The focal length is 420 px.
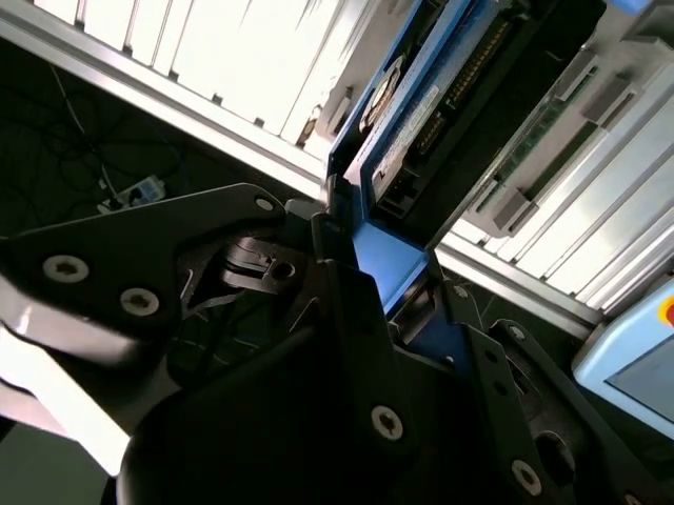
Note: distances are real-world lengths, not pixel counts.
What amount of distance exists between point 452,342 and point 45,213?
1.584m

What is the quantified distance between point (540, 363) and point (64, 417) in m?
0.110

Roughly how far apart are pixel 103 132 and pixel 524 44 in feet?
4.462

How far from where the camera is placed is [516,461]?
0.239 ft

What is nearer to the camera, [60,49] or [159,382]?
[159,382]

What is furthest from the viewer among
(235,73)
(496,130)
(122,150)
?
(122,150)

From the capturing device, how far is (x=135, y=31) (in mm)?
328

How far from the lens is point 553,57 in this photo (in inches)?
4.29

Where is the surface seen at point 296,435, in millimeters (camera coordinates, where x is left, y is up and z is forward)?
(6, -29, 65)

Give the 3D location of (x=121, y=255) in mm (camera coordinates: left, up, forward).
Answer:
(39, -1, 75)

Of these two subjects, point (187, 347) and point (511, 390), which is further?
point (187, 347)

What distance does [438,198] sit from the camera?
13.0cm

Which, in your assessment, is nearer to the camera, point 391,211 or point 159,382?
point 159,382

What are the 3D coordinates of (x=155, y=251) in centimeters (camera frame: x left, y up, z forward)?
(3.4, 0.0, 7.9)

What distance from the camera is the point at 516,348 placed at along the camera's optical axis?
0.117 meters

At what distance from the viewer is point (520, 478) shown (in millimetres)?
70

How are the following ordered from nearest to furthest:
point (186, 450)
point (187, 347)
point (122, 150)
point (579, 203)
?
point (186, 450) < point (579, 203) < point (122, 150) < point (187, 347)

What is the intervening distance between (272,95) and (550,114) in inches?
8.78

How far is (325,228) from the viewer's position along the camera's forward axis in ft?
0.381

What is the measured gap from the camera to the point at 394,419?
0.067 meters

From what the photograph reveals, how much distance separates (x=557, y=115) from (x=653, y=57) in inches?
2.71

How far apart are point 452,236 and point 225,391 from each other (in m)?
0.365

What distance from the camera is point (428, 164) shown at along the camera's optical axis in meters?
0.128
